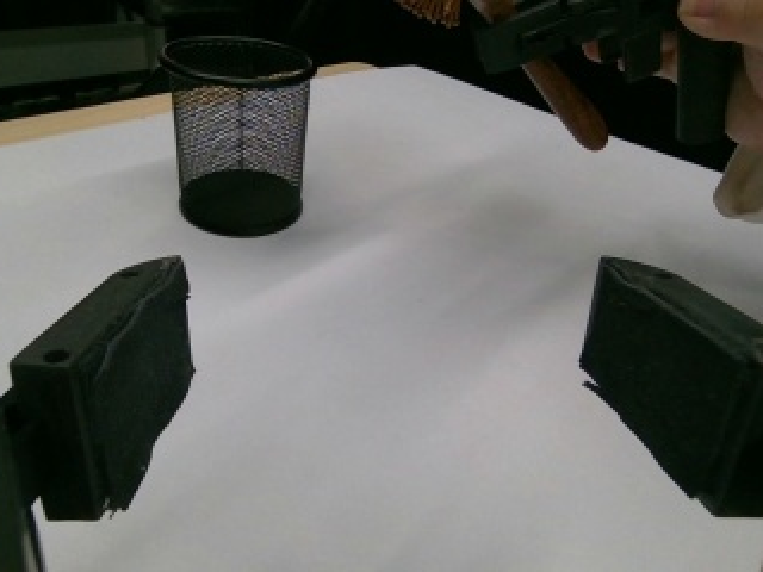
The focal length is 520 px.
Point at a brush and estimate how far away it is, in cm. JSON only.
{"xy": [571, 106], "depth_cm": 27.9}
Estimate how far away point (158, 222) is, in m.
0.333
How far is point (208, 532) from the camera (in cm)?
18.3
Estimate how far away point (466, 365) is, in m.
0.266
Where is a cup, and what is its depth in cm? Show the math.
Position in the image: (258, 177)
Edge pixels: (237, 36), (237, 234)
Apparent size = 234 - 36 = 198 px
Physical size ≈ 12.7 cm
Depth = focal length * physical size / apparent size = 520 * 12.7 / 198 = 33.4 cm
